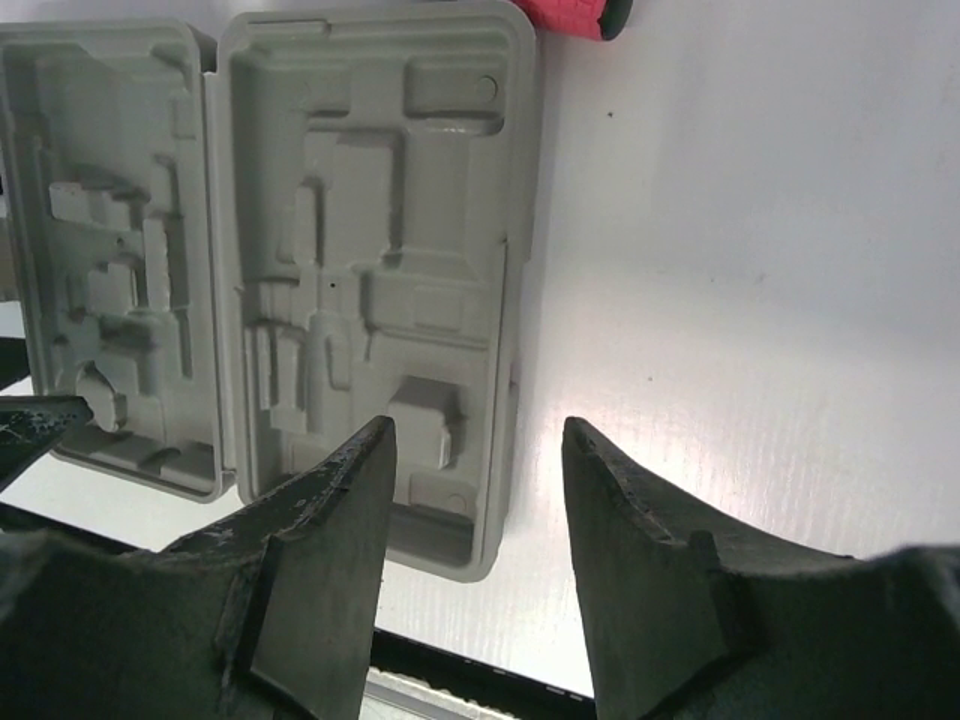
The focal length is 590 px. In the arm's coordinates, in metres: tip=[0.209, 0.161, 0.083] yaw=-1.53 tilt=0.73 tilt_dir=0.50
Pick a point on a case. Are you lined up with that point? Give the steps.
Case: at (272, 246)
Going straight down, the gripper lands at: (552, 356)
Offset right in the picture ≈ -0.116 m
Offset up in the picture ≈ 0.039 m
Picture right, in the arm's axes = (cos(yaw), sin(yaw)) = (cos(-1.53), sin(-1.53)) = (0.041, -0.999)
Picture up, in the arm's axes = (-sin(yaw), cos(yaw)) = (0.999, 0.041)
Move = offset right · picture right + offset up · picture up = -0.116 · (0.041, -0.999) + 0.039 · (0.999, 0.041) = (0.034, 0.117) m
Goal = tip + move = (0.209, 0.161) + (0.034, 0.117) = (0.243, 0.278) m
Distance to move = √(0.034² + 0.117²) = 0.122 m
Lined up (within 0.02 m)? 0.122 ≥ 0.02, so no
